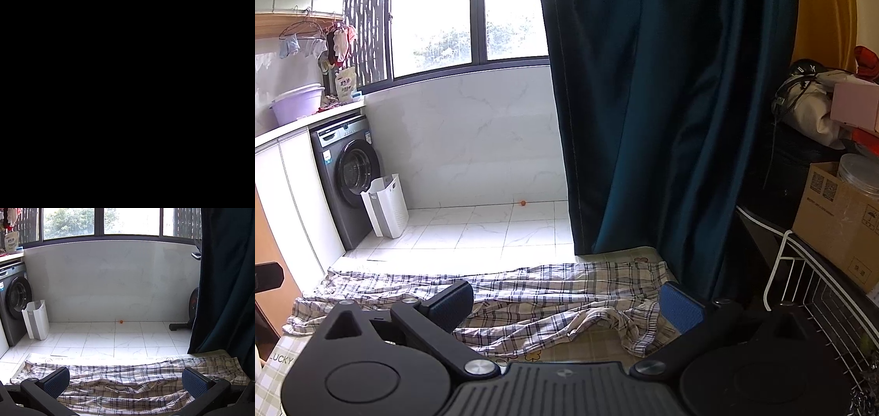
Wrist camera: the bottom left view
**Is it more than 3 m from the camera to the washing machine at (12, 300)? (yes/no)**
no

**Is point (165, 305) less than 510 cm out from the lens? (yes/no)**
yes

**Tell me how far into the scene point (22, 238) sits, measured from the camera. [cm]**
193.1 cm

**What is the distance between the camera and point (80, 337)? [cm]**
184.3 cm

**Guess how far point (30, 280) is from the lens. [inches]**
77.9 in

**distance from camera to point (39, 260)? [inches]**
75.4 in

